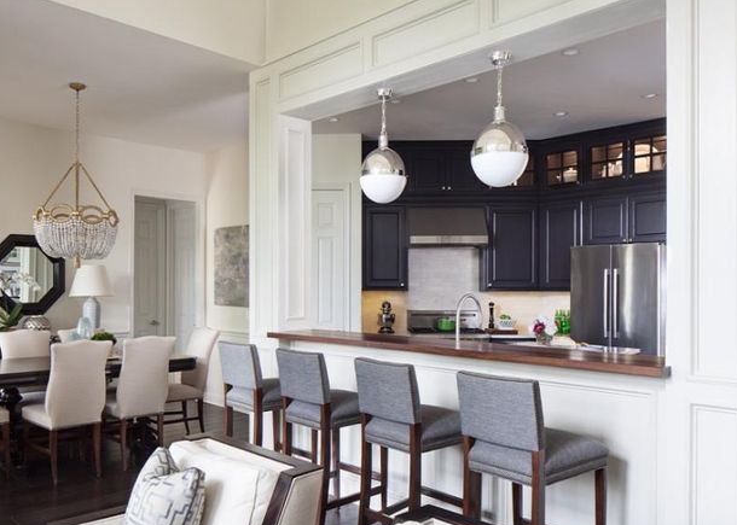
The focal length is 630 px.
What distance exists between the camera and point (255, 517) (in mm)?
1948

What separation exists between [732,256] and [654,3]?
109 cm

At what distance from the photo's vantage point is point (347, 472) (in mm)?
3917

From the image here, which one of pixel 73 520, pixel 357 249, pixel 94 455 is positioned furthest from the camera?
pixel 357 249

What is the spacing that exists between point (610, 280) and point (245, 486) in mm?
4628

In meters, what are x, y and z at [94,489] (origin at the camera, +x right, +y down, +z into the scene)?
(-1.80, 1.49, 4.05)

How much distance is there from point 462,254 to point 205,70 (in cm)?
350

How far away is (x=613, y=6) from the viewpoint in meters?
2.71

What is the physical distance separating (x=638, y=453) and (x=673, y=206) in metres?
1.02

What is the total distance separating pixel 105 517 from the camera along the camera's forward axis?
224 cm

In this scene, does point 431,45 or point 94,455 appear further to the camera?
point 94,455

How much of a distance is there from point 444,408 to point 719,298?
4.59ft

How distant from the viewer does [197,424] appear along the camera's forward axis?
604cm

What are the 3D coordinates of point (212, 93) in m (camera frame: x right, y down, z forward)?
(-1.28, -1.38, 5.13)

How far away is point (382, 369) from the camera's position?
2891 millimetres

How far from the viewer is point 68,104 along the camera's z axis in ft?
17.7

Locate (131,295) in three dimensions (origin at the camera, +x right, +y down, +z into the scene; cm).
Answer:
(-257, 35, 673)

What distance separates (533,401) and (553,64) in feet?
9.37

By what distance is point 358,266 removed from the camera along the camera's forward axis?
246 inches

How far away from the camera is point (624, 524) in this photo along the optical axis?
2.70m

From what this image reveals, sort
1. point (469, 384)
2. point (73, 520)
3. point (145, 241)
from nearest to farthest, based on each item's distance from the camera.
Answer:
point (73, 520) → point (469, 384) → point (145, 241)

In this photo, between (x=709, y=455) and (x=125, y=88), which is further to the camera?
(x=125, y=88)

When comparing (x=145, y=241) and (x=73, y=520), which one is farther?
(x=145, y=241)
